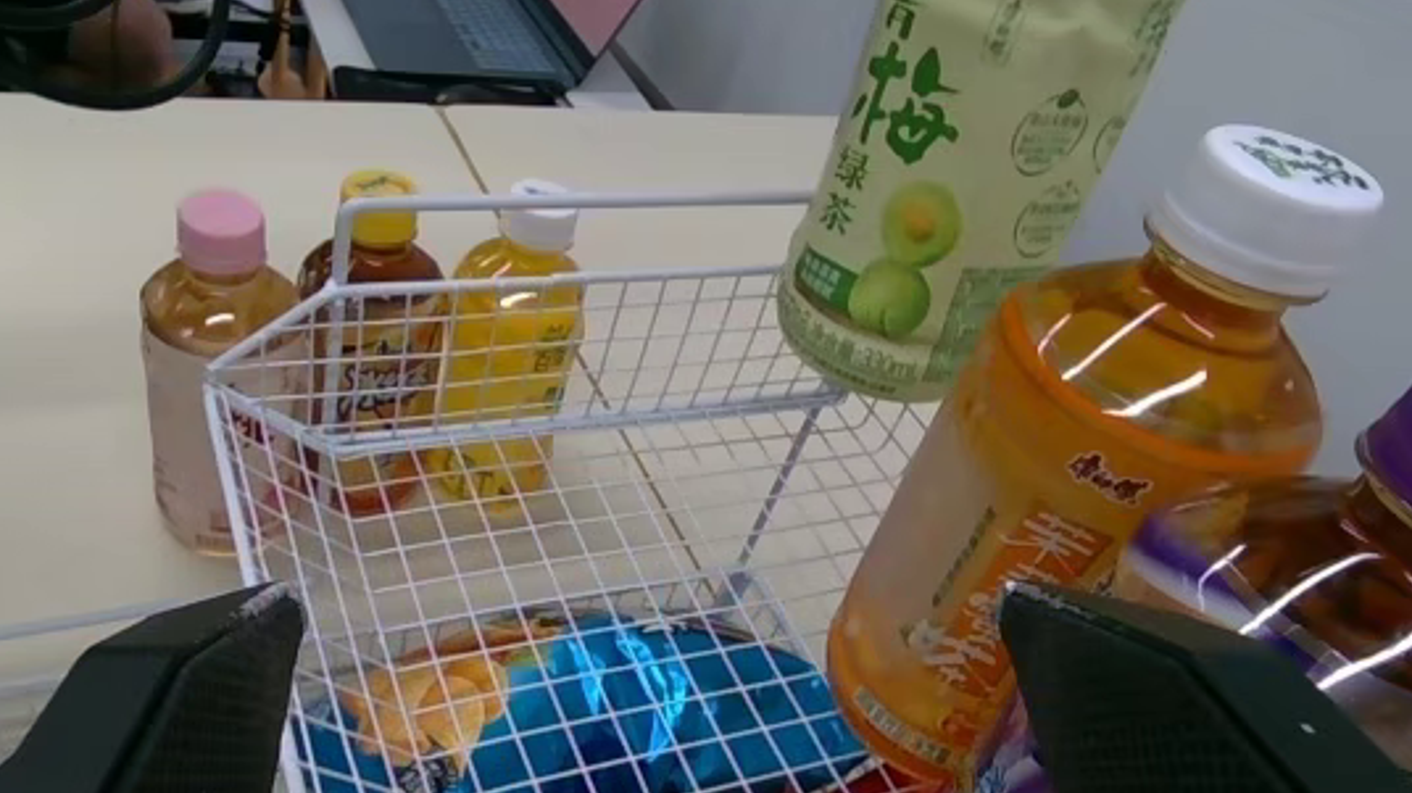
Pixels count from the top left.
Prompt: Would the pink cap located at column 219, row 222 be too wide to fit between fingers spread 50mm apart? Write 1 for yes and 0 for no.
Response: 0

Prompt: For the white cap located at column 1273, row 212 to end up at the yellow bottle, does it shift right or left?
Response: left

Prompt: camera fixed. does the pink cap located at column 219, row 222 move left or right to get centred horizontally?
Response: right

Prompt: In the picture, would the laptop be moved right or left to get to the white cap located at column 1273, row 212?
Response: right

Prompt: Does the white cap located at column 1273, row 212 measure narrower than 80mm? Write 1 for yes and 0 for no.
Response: 1

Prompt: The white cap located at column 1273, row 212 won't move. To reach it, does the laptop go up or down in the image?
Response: down

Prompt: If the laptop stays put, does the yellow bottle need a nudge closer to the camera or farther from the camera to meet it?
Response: farther

